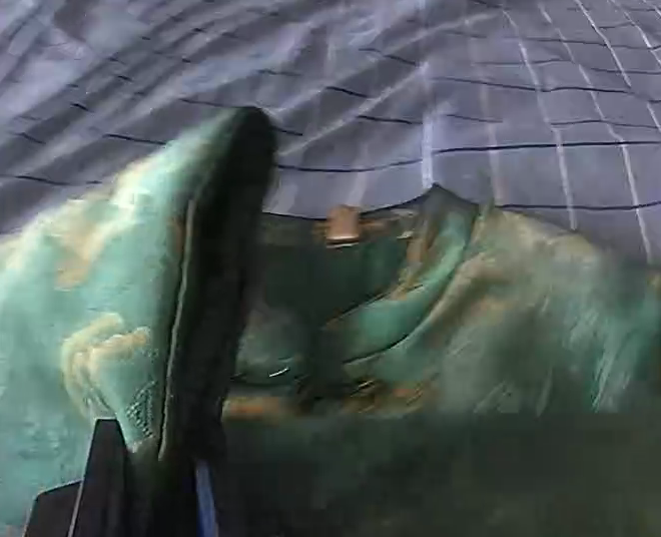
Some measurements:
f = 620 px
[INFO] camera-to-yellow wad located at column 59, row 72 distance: not visible
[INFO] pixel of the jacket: column 568, row 432
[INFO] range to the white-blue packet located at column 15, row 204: no white-blue packet visible
